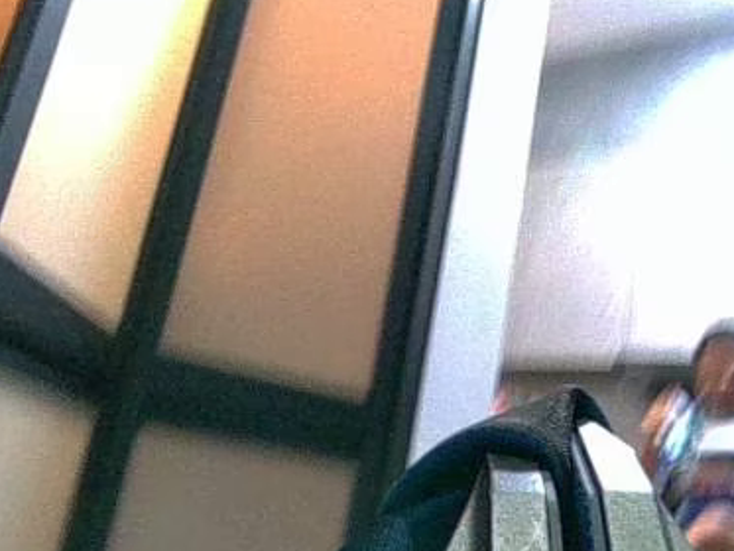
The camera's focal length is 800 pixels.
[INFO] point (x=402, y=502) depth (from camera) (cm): 10.9
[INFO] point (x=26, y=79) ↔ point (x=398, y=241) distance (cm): 48.7
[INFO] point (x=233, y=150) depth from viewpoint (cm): 95.8
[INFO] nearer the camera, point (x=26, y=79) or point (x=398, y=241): point (x=26, y=79)
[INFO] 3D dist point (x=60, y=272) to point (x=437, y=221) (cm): 45.3
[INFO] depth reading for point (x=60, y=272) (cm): 80.4
